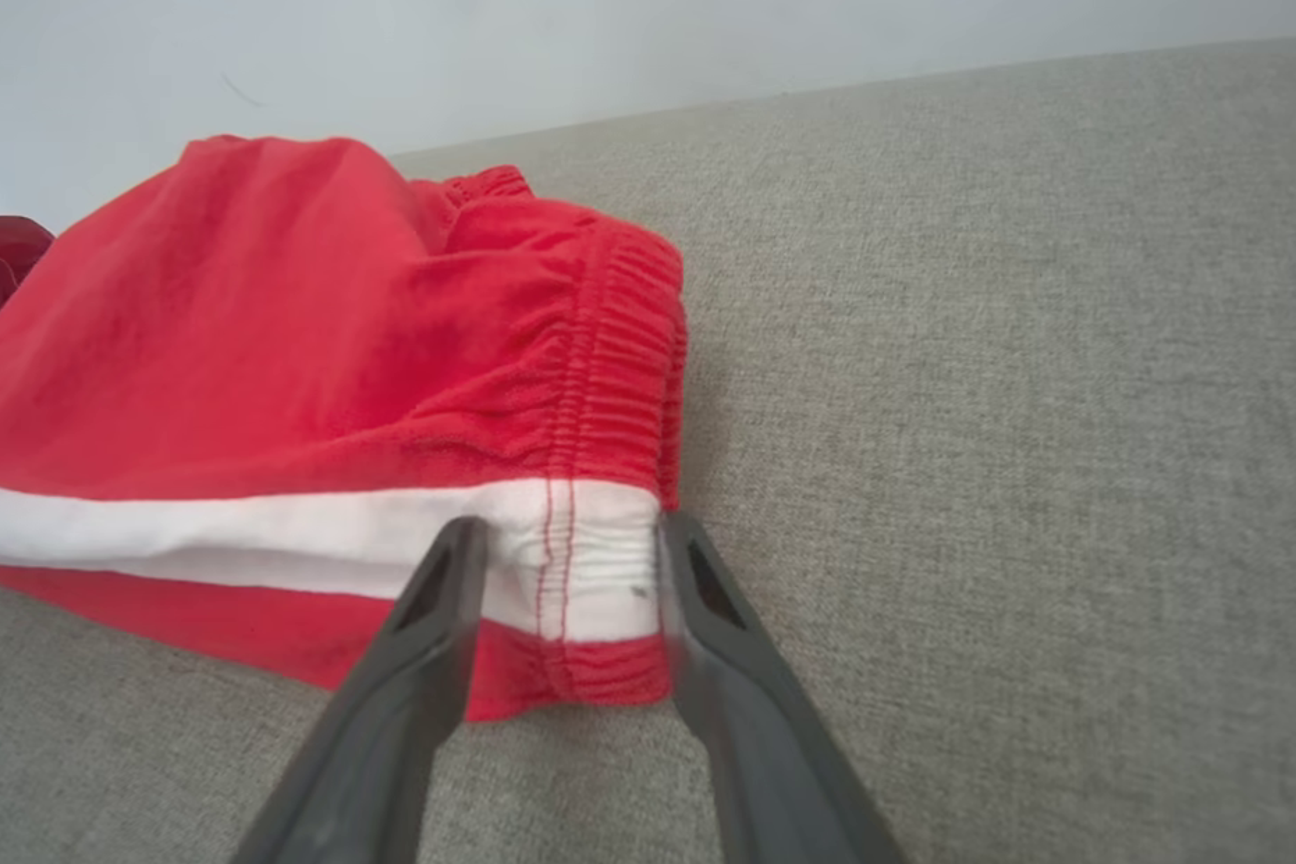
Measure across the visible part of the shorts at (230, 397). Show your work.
Real span: about 13.1 cm
Edges: (175, 645), (288, 141)
Span in the image = sqrt((288 - 175)^2 + (645 - 141)^2) = 517 px
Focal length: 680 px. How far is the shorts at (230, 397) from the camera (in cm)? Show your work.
Distance from the camera = focal length * real span / span in the image = 680 * 13.1 / 517 = 17.2 cm
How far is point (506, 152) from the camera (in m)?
0.280
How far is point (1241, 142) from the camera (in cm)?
15.0
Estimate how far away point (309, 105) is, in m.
0.561
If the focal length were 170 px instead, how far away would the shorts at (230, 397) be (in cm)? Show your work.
Distance from the camera = focal length * real span / span in the image = 170 * 13.1 / 517 = 4.3 cm
